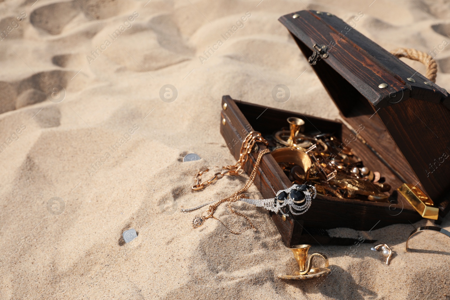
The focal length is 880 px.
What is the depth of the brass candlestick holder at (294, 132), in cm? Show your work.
Edge pixels: (276, 140), (309, 140)
True span ≈ 6.0 cm
Span in the image = 309 - 276 = 33 px
Depth = focal length × true span / span in the image = 880 × 6.0 / 33 = 160.0 cm
